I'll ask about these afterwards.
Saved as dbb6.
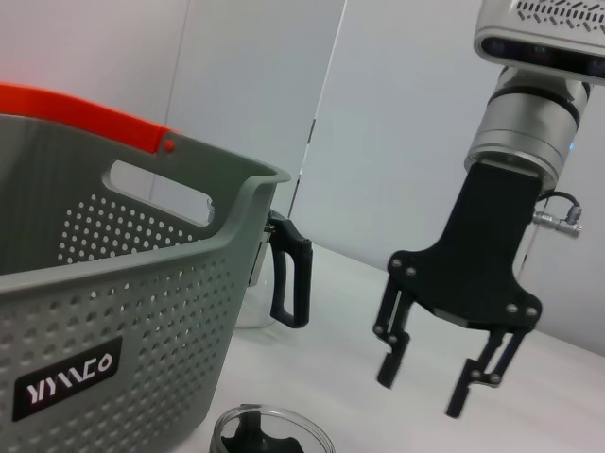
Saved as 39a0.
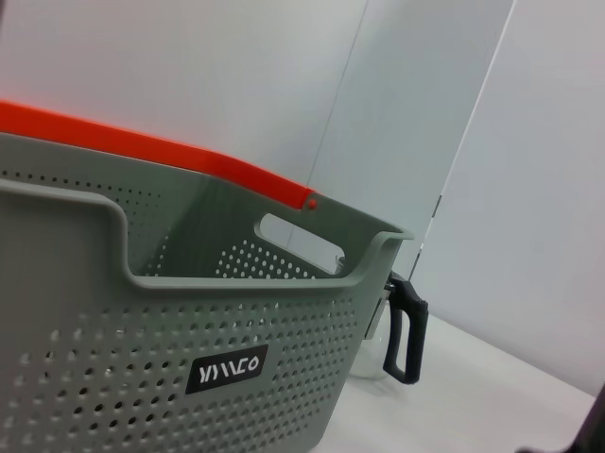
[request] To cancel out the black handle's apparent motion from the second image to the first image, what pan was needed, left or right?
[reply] left
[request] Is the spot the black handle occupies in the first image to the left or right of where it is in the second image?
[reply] left
